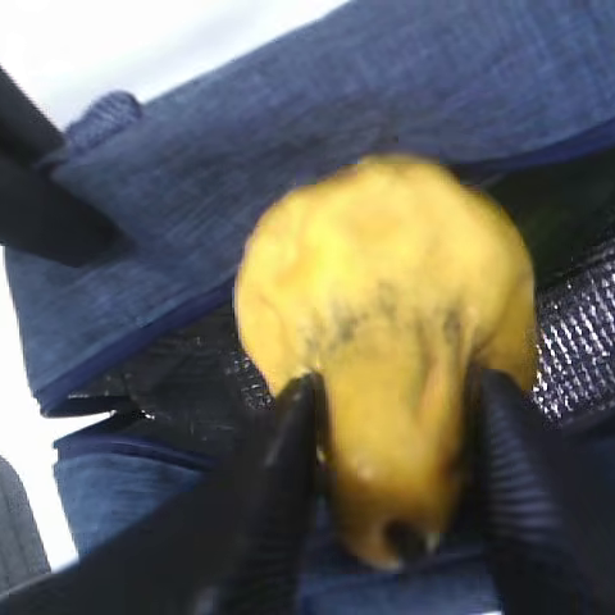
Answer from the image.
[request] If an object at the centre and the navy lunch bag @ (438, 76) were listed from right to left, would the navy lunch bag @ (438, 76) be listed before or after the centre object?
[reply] before
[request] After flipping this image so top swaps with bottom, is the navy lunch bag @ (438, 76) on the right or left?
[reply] right
